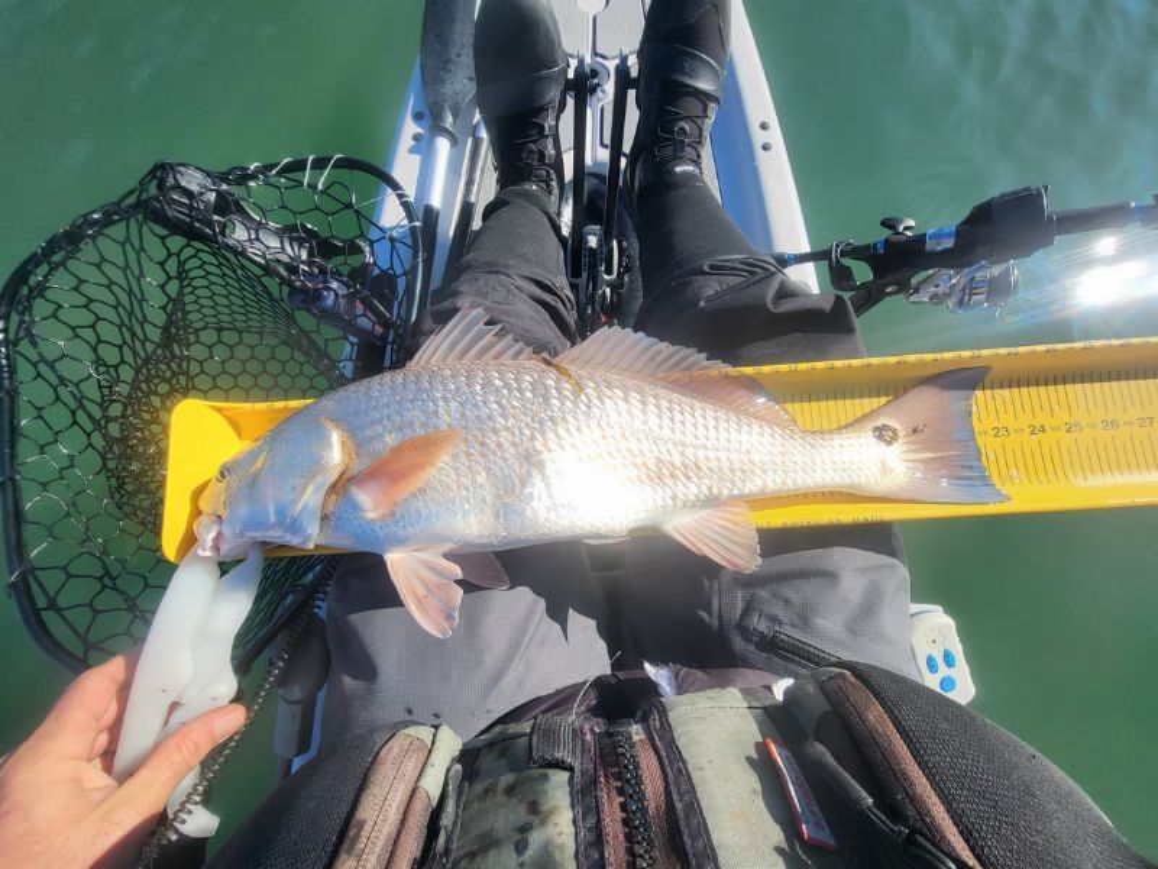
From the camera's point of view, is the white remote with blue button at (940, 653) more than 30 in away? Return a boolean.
False

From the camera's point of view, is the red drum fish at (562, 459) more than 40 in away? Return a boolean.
False

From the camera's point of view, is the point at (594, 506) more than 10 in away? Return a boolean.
True

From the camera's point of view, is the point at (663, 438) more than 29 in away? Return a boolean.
False

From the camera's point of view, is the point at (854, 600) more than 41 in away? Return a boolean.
False

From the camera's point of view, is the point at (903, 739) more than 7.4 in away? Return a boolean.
True

